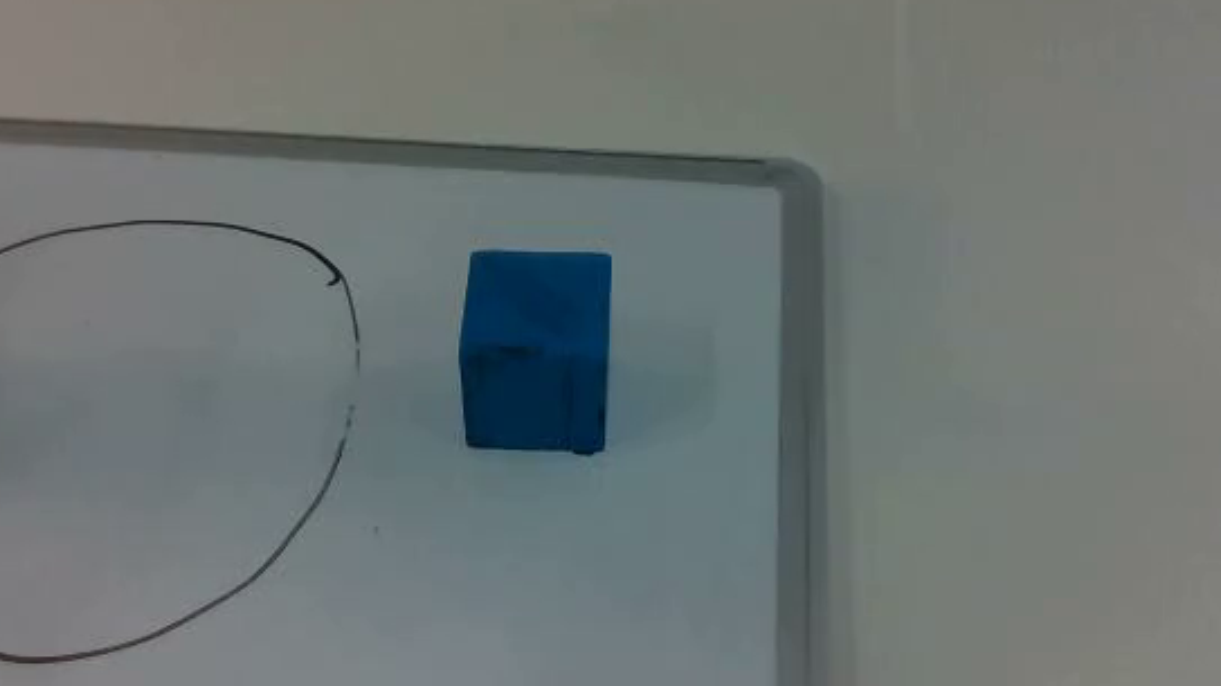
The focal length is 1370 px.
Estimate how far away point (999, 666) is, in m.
0.427
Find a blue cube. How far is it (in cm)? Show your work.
Position in the image: (538, 354)
Opposite edges: (532, 450), (536, 252)
Apparent span = sqrt((536 - 532)^2 + (450 - 252)^2) = 198 px
True span ≈ 6.9 cm
Distance = focal length * true span / apparent span = 1370 * 6.9 / 198 = 47.7 cm
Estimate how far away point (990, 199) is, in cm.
57.2
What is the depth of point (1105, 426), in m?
0.491
